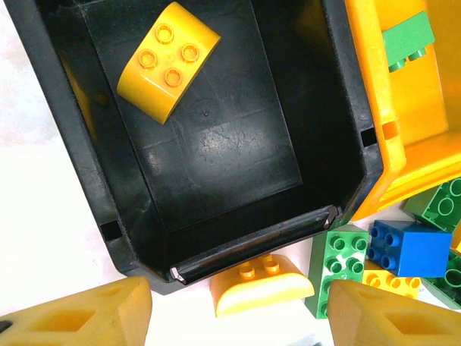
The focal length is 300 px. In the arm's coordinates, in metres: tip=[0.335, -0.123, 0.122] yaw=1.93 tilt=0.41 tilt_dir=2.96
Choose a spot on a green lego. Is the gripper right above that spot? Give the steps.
Green lego: pixel (339, 248)
Spot straight below the gripper: (208, 227)
Offset right in the picture: about 0.088 m
Offset up in the picture: about -0.019 m
Picture right, in the arm's axes = (cos(yaw), sin(yaw)) = (cos(1.93), sin(1.93)) = (-0.352, 0.936)
Picture up, in the arm's axes = (-sin(yaw), cos(yaw)) = (-0.936, -0.352)
Move = offset right * picture right + offset up * picture up = 0.088 * (-0.352, 0.936) + (-0.019) * (-0.936, -0.352) = (-0.013, 0.089) m
Goal = tip + move = (0.335, -0.123) + (-0.013, 0.089) = (0.322, -0.034) m
Length of the move = sqrt((-0.013)^2 + 0.089^2) = 0.090 m
Lined up (within 0.02 m)? 0.090 >= 0.02, so no
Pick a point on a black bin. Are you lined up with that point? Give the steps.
Black bin: pixel (263, 158)
Spot straight below the gripper: (208, 227)
Offset right in the picture: about 0.039 m
Offset up in the picture: about 0.040 m
Picture right, in the arm's axes = (cos(yaw), sin(yaw)) = (cos(1.93), sin(1.93)) = (-0.352, 0.936)
Picture up, in the arm's axes = (-sin(yaw), cos(yaw)) = (-0.936, -0.352)
Move = offset right * picture right + offset up * picture up = 0.039 * (-0.352, 0.936) + 0.040 * (-0.936, -0.352) = (-0.051, 0.022) m
Goal = tip + move = (0.335, -0.123) + (-0.051, 0.022) = (0.284, -0.101) m
Length of the move = sqrt((-0.051)^2 + 0.022^2) = 0.056 m
Lined up (within 0.02 m)? 0.056 >= 0.02, so no
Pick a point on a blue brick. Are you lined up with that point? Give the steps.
Blue brick: pixel (410, 250)
Spot straight below the gripper: (208, 227)
Offset right in the picture: about 0.134 m
Offset up in the picture: about -0.021 m
Picture right, in the arm's axes = (cos(yaw), sin(yaw)) = (cos(1.93), sin(1.93)) = (-0.352, 0.936)
Picture up, in the arm's axes = (-sin(yaw), cos(yaw)) = (-0.936, -0.352)
Move = offset right * picture right + offset up * picture up = 0.134 * (-0.352, 0.936) + (-0.021) * (-0.936, -0.352) = (-0.028, 0.133) m
Goal = tip + move = (0.335, -0.123) + (-0.028, 0.133) = (0.307, 0.010) m
Length of the move = sqrt((-0.028)^2 + 0.133^2) = 0.136 m
Lined up (within 0.02 m)? 0.136 >= 0.02, so no
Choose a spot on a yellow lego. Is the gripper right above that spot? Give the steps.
Yellow lego: pixel (167, 60)
Spot straight below the gripper: (208, 227)
Offset right in the picture: about -0.021 m
Offset up in the picture: about 0.094 m
Picture right, in the arm's axes = (cos(yaw), sin(yaw)) = (cos(1.93), sin(1.93)) = (-0.352, 0.936)
Picture up, in the arm's axes = (-sin(yaw), cos(yaw)) = (-0.936, -0.352)
Move = offset right * picture right + offset up * picture up = -0.021 * (-0.352, 0.936) + 0.094 * (-0.936, -0.352) = (-0.081, -0.053) m
Goal = tip + move = (0.335, -0.123) + (-0.081, -0.053) = (0.254, -0.176) m
Length of the move = sqrt((-0.081)^2 + (-0.053)^2) = 0.097 m
Lined up (within 0.02 m)? 0.097 >= 0.02, so no
